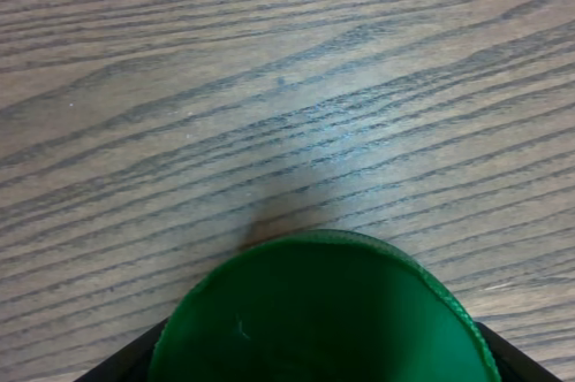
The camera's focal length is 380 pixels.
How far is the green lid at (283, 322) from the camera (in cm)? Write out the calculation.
True size ≈ 5.8 cm
Endpoints: (168, 322), (471, 322)
Size in pixels = 471 - 168 = 303 px
Distance from the camera = focal length · true size / size in pixels = 380 · 5.8 / 303 = 7.3 cm
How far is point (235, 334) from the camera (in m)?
0.070
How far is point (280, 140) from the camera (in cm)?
15.3
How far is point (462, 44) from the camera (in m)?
0.158
